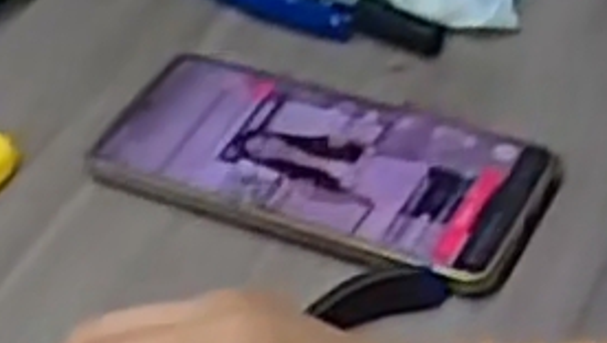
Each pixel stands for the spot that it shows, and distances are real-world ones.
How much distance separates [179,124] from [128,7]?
0.102 metres

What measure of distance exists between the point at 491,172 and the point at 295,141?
0.247 feet

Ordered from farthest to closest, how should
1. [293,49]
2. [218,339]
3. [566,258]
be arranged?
[293,49] → [566,258] → [218,339]

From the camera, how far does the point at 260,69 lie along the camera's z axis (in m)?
0.596

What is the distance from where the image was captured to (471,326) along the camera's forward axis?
19.68 inches

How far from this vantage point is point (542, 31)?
24.86 inches

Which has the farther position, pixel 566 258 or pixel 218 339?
pixel 566 258

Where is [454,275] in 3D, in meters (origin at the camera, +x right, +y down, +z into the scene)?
(0.052, 0.036, 0.504)

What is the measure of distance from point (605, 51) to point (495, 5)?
0.171 ft

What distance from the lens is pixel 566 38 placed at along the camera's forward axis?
2.058ft

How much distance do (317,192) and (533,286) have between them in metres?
0.085

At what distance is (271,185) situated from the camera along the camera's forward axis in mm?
535

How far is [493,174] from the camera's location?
1.778ft

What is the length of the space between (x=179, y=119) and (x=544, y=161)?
0.142 metres

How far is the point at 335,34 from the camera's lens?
2.050 ft

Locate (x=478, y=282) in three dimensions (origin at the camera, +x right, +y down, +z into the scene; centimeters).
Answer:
(6.1, 3.9, 50.6)

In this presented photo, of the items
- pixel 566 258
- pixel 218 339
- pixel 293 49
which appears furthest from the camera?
pixel 293 49

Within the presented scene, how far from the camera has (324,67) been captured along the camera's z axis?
2.009ft

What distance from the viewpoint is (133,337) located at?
370 mm

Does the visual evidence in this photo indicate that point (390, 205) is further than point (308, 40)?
No

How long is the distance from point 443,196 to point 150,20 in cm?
17.6

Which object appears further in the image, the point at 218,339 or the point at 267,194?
the point at 267,194

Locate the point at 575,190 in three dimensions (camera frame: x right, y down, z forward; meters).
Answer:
(0.100, 0.007, 0.544)
